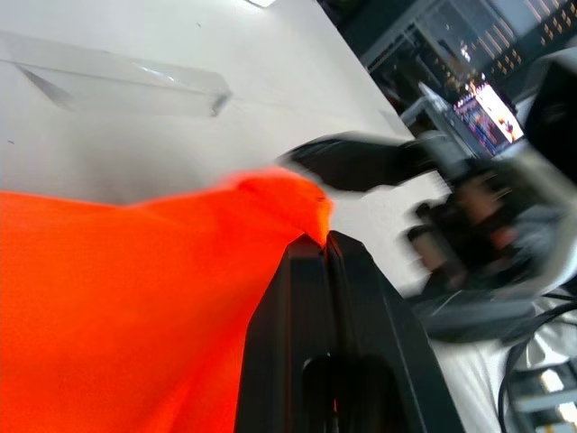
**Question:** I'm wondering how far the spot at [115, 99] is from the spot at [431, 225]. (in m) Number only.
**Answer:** 0.204

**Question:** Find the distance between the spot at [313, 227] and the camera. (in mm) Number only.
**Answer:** 92

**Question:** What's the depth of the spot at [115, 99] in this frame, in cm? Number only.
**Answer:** 22.7

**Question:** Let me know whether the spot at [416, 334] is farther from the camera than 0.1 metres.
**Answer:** no

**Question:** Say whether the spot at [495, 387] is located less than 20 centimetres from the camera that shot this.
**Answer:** no

